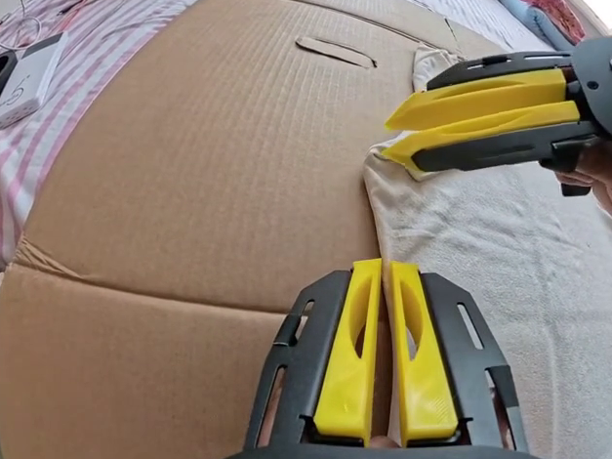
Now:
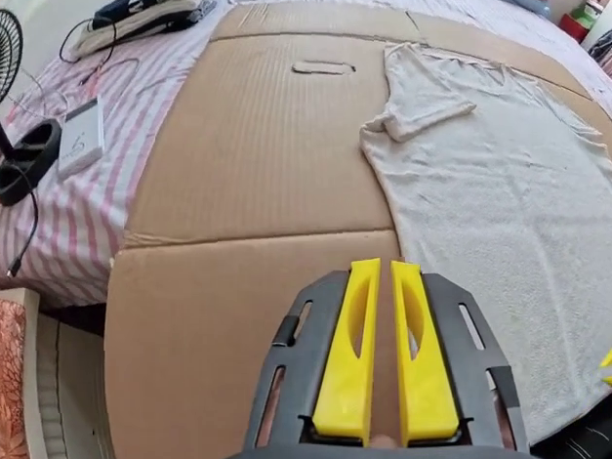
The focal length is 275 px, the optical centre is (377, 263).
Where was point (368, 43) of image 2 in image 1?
[398, 38]
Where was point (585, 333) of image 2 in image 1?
[572, 452]
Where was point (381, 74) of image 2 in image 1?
[407, 79]
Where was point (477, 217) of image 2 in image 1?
[495, 310]
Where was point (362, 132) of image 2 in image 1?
[369, 154]
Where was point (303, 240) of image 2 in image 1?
[244, 320]
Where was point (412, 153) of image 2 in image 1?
[430, 201]
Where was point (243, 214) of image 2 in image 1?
[163, 253]
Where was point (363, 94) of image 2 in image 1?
[380, 99]
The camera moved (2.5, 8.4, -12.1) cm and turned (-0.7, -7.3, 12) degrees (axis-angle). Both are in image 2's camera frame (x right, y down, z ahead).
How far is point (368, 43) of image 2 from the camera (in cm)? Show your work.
In image 1: (398, 38)
Lens distortion: too large to triangulate
Depth by eye ≈ 56.0 cm
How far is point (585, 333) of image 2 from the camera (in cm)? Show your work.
In image 1: (572, 452)
Lens distortion: too large to triangulate
Depth by eye ≈ 35.5 cm
